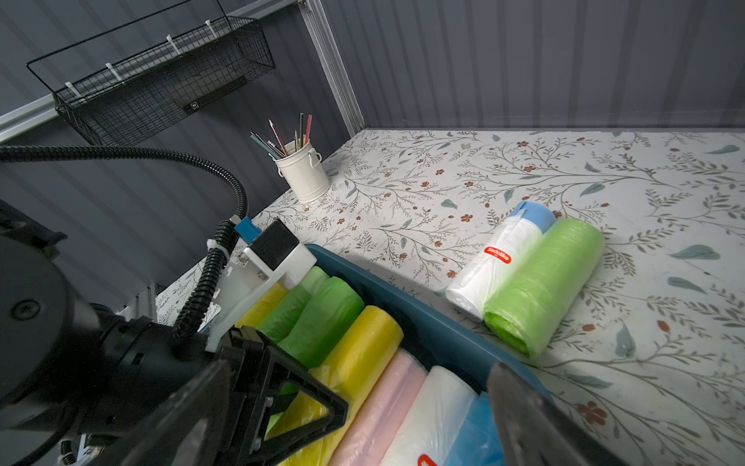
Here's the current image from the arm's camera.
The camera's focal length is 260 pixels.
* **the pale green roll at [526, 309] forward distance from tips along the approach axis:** 111 mm
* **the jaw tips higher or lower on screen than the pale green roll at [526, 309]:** lower
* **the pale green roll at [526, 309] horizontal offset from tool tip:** right: 142 mm
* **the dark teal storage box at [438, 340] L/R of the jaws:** right
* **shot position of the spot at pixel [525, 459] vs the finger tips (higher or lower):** lower
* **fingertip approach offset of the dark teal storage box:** 107 mm
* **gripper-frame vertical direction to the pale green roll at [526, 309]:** down
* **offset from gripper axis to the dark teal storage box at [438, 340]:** right: 69 mm, down: 102 mm
